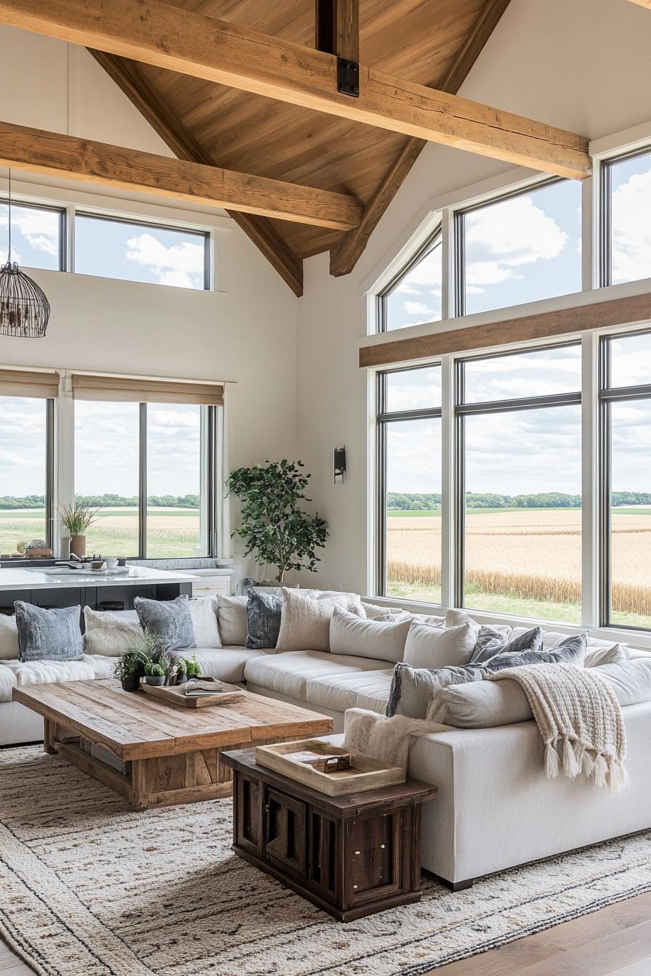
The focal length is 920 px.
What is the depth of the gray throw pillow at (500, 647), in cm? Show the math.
Edge pixels: (473, 650), (542, 633)
Actual span ~ 36.2 cm
Apparent span = sqrt((542 - 473)**2 + (650 - 633)**2) = 71 px
Depth = focal length * actual span / apparent span = 920 * 36.2 / 71 = 469.1 cm
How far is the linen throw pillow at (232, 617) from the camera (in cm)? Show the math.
Edge pixels: (232, 595), (233, 646)
Actual span ~ 36.9 cm
Apparent span = sqrt((233 - 232)**2 + (646 - 595)**2) = 51 px
Depth = focal length * actual span / apparent span = 920 * 36.9 / 51 = 665.6 cm
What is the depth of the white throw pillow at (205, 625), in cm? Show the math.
Edge pixels: (202, 597), (208, 648)
Actual span ~ 37.2 cm
Apparent span = sqrt((208 - 202)**2 + (648 - 597)**2) = 51 px
Depth = focal length * actual span / apparent span = 920 * 37.2 / 51 = 671.1 cm
